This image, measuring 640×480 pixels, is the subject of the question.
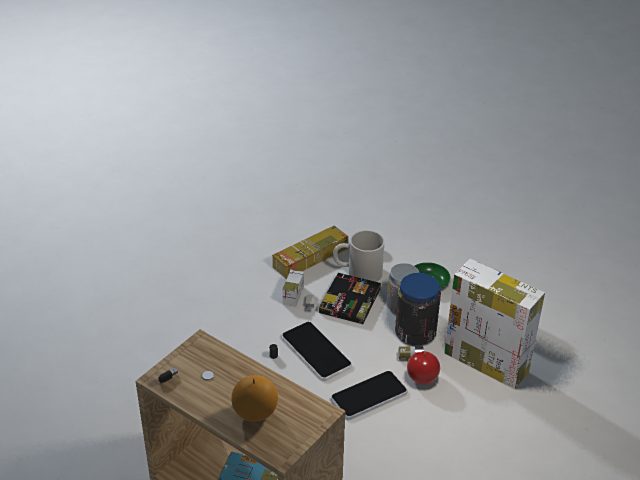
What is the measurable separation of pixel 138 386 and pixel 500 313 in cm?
69.1

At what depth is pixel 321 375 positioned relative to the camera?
1949 millimetres

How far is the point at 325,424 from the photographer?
153.7 cm

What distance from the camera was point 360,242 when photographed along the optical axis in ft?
7.213

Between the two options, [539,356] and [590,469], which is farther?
[539,356]

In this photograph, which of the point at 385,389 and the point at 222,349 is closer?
the point at 222,349

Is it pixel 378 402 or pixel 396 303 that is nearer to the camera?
pixel 378 402

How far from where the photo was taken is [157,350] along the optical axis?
2.010 metres

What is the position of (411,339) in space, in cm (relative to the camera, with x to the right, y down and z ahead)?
(18.7, 20.4, 201.6)

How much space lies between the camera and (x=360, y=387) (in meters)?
1.925

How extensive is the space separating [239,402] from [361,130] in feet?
4.348

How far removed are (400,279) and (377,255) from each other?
0.369 ft

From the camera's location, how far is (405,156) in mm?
2589

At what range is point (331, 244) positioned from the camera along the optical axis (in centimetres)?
223.2

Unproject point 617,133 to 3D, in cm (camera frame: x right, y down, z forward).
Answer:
(81.3, -29.1, 269.2)

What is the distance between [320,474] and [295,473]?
93mm

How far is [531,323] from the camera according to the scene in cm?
185.0
